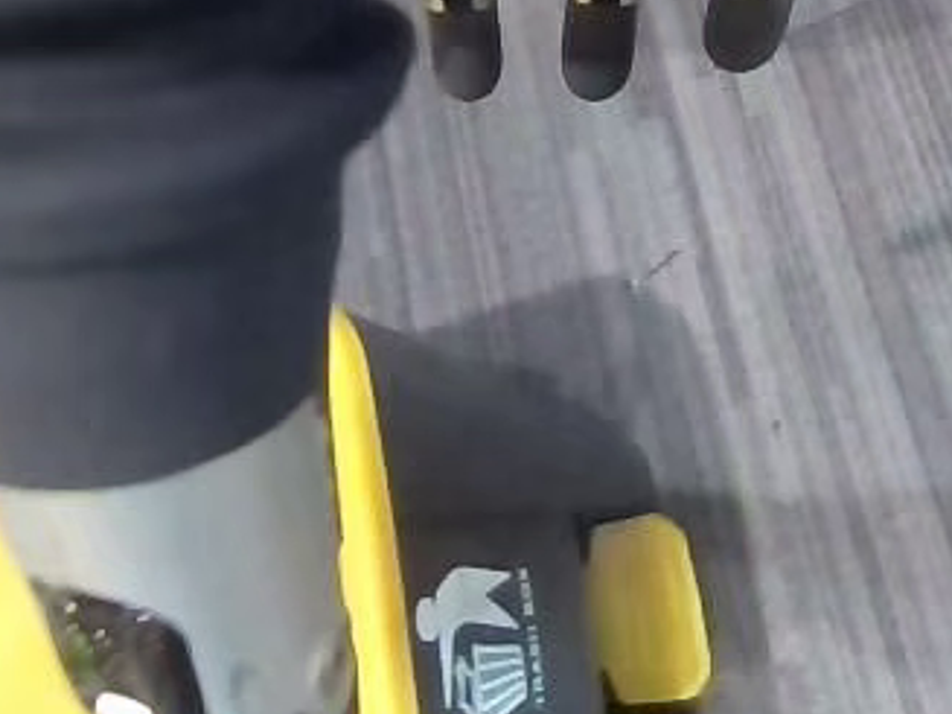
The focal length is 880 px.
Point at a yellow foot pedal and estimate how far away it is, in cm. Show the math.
Position in the image: (641, 578)
Opposite edges: (629, 521), (663, 704)
Apparent span = sqrt((663 - 629)**2 + (704 - 521)**2) = 186 px
Real span ~ 11.8 cm
Depth = focal length * real span / apparent span = 880 * 11.8 / 186 = 55.8 cm
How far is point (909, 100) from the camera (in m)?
0.607
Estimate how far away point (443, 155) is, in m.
0.795
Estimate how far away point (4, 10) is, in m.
0.044
